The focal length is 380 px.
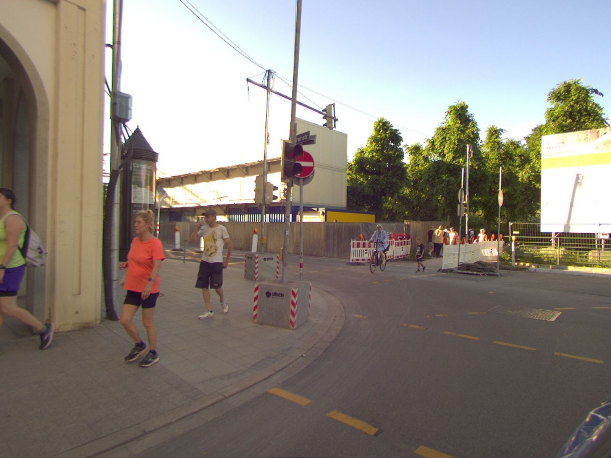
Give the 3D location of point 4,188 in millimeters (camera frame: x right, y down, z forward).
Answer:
(-3179, -408, 3931)

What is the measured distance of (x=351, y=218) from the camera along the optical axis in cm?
2550

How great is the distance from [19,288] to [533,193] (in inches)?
1021

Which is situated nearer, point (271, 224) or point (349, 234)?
point (349, 234)

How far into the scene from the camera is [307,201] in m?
26.4

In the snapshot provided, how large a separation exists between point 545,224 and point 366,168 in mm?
15401

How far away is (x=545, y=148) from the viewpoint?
19.8 metres

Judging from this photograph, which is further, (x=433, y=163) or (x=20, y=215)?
(x=433, y=163)

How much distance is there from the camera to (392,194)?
31.0m

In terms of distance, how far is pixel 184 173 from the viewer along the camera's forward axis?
111ft

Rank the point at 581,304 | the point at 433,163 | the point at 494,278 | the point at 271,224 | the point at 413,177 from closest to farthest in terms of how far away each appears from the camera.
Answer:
the point at 581,304, the point at 494,278, the point at 271,224, the point at 433,163, the point at 413,177

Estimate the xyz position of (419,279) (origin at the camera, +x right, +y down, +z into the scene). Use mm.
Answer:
(3500, 1480, 11719)

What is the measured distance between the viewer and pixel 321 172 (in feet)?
89.9

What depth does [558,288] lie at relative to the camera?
10.6 metres

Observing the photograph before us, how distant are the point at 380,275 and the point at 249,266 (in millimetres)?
4357

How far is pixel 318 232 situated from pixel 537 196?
13.5 meters

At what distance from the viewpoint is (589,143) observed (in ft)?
61.2

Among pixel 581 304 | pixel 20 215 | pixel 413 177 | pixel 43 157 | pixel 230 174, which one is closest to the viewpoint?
pixel 20 215

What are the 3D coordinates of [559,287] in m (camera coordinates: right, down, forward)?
(7.06, 1.58, 10.73)

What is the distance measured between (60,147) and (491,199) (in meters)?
33.9

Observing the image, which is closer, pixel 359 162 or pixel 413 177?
pixel 359 162

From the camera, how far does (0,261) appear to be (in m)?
3.90

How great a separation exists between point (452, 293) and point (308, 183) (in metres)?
18.1
